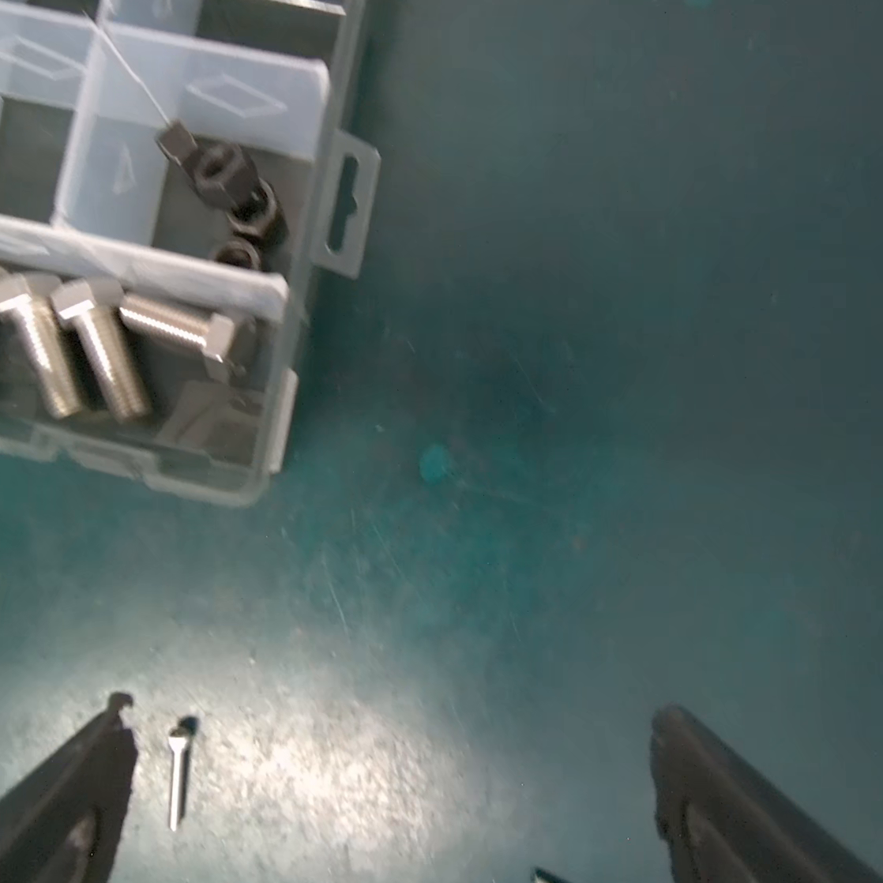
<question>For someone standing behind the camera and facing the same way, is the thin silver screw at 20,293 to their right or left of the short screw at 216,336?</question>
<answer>left</answer>
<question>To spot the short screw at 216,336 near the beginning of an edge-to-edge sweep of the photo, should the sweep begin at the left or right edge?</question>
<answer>left</answer>
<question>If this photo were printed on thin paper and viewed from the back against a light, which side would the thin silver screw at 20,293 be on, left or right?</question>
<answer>right</answer>
